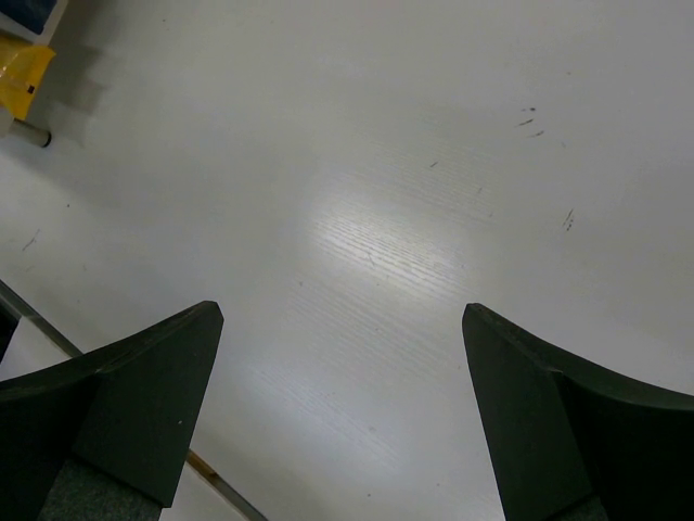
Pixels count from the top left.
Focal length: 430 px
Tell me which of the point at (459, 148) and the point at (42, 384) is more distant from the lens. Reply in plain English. The point at (459, 148) is deeper.
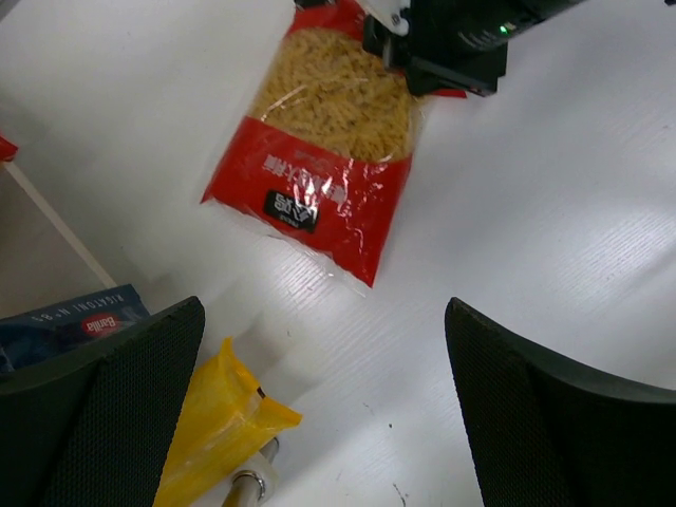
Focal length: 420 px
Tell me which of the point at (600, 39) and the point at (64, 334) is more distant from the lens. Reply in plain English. The point at (600, 39) is deeper.
